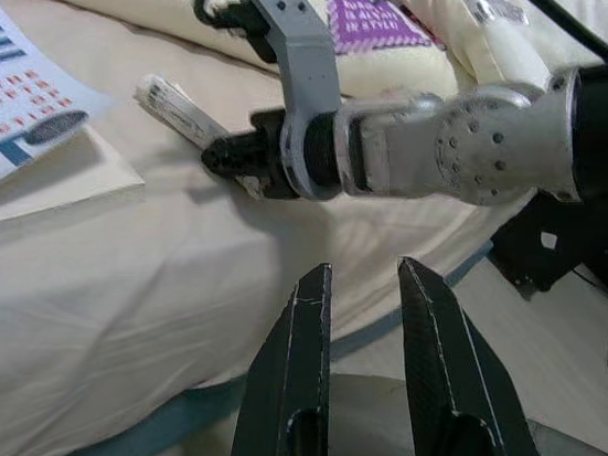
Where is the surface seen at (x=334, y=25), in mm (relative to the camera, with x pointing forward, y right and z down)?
(479, 34, -218)

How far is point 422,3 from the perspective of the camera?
54.5 centimetres

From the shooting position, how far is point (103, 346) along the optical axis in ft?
0.808

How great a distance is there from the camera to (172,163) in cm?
31.6

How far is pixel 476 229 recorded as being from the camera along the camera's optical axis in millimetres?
520

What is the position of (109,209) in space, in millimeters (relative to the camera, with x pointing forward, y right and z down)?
(260, -112, -11)

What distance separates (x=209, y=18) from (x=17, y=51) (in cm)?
13.7

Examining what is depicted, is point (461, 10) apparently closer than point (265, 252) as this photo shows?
No

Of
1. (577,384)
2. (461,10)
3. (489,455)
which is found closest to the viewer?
(489,455)

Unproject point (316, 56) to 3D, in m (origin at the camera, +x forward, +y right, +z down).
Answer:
(0.262, 0.007, -0.101)

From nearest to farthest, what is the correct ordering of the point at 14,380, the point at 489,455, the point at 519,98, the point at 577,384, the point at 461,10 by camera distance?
the point at 489,455 → the point at 519,98 → the point at 14,380 → the point at 461,10 → the point at 577,384

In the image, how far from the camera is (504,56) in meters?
0.486

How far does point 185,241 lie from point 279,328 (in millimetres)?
201

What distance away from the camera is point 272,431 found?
6.6 cm

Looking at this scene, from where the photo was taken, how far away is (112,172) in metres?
0.269

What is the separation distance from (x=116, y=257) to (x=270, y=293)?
0.376 feet

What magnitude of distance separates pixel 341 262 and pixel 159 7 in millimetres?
304

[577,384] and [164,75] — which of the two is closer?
[164,75]

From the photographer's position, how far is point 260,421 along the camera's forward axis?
0.068 metres

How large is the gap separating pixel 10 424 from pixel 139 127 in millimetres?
205

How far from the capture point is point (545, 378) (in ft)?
3.276

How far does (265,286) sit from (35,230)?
0.145 m

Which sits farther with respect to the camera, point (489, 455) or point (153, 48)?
point (153, 48)
